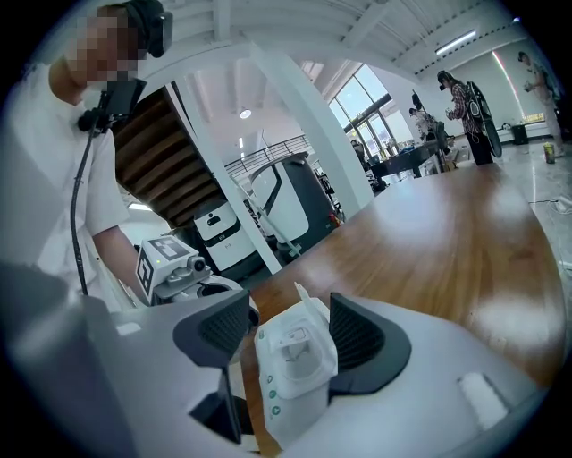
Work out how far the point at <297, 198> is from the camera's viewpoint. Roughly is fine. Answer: The point at <297, 198> has a depth from the camera of 1.3 m.
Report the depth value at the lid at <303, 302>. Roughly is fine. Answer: The lid at <303, 302> sits 0.2 m from the camera.
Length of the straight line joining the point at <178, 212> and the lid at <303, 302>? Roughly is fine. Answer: From the point at <178, 212> to the lid at <303, 302> it is 2.9 m.
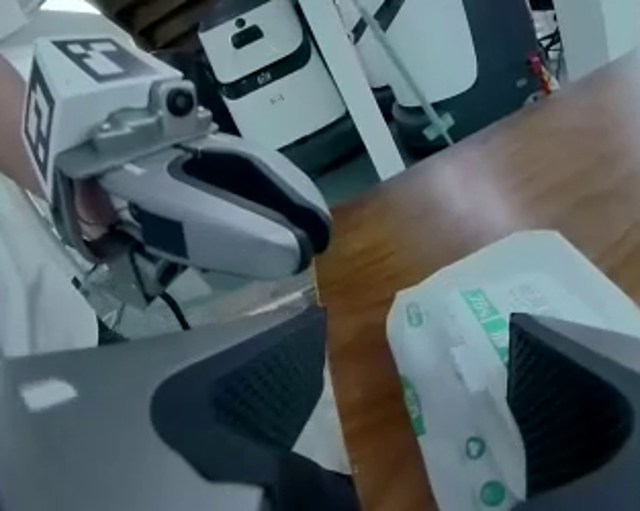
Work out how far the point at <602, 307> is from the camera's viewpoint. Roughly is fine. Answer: The point at <602, 307> has a depth from the camera of 0.1 m.
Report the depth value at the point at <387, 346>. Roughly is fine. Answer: The point at <387, 346> sits 0.2 m from the camera.
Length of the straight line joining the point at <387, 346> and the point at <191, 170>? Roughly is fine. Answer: From the point at <387, 346> to the point at <191, 170> it is 0.2 m.
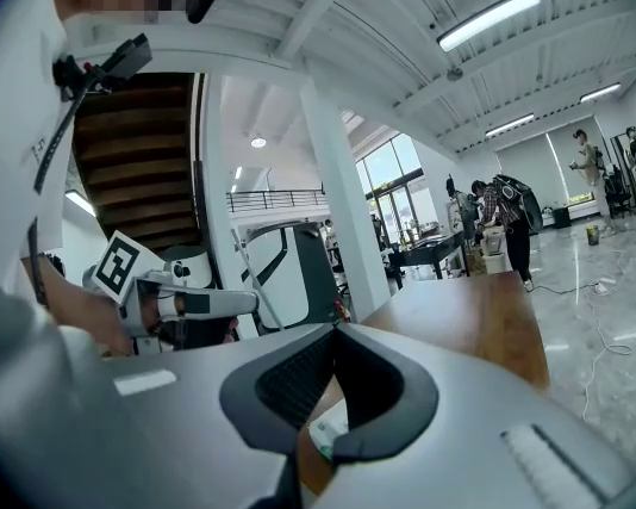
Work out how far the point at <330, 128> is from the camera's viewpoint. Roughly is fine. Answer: The point at <330, 128> has a depth from the camera of 1.2 m.
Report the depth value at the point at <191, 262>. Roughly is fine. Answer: The point at <191, 262> sits 1.5 m from the camera.
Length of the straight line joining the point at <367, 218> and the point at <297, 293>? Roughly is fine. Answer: From the point at <367, 218> to the point at <297, 293> it is 0.8 m.
